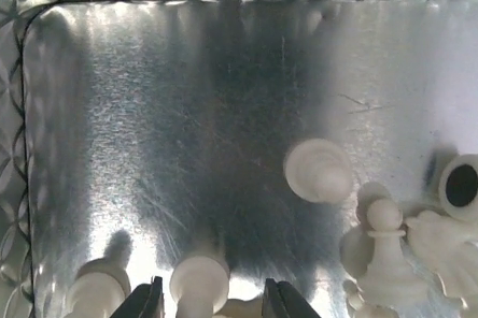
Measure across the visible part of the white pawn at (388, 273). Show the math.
Physical span ≈ 2.2 cm
Edges: (367, 216), (400, 306)
Apparent span = sqrt((400 - 367)^2 + (306 - 216)^2) = 96 px
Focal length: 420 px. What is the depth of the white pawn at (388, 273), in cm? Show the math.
Depth = focal length * physical span / apparent span = 420 * 2.2 / 96 = 9.6 cm
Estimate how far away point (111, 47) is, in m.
0.109
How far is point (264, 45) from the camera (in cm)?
10.5
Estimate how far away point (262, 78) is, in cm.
10.7
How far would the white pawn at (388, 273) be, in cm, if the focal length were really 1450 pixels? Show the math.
Depth = focal length * physical span / apparent span = 1450 * 2.2 / 96 = 33.2 cm
